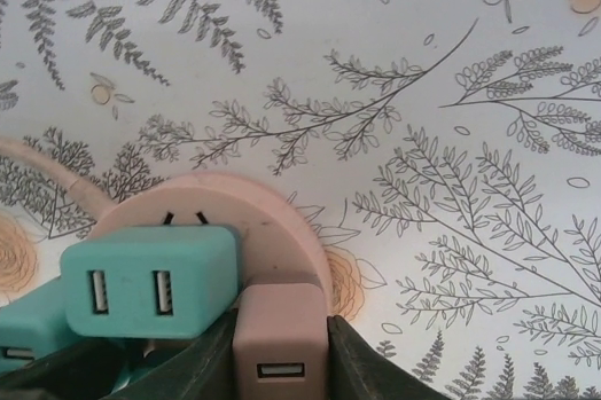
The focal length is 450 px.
> In a mirrored, selfie-style preview of this shot, which way from the light teal plug at (141, 282) is the round pink socket at (279, 244): right or left? Return JSON.
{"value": "left"}
> Facing the camera, which way do I nudge the light teal plug at (141, 282) so it gets nearer the round pink socket at (279, 244), my left or right? Return JSON.
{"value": "left"}
